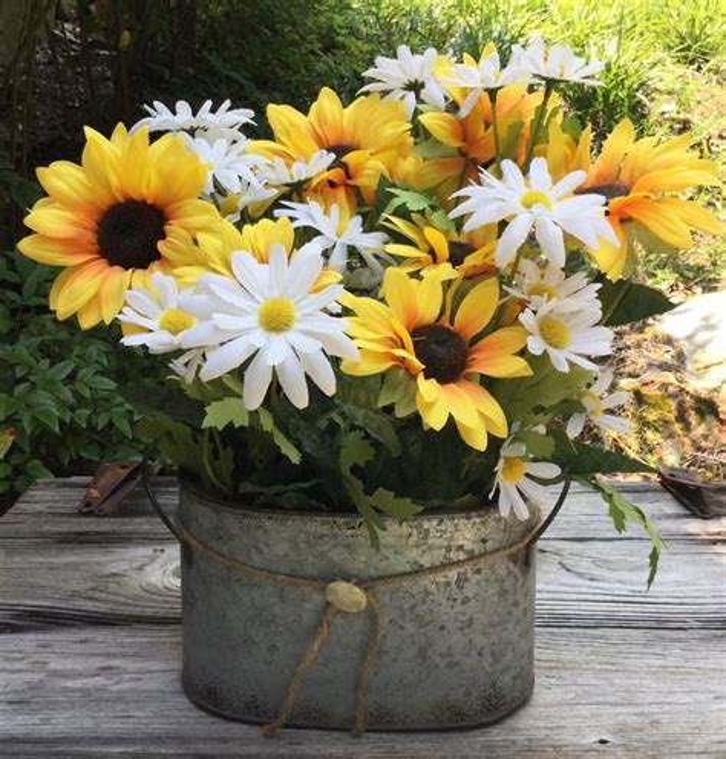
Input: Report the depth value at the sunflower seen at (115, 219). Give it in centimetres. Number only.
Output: 111.8
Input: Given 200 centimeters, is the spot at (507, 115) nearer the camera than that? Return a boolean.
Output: true
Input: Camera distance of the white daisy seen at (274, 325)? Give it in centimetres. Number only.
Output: 101.2
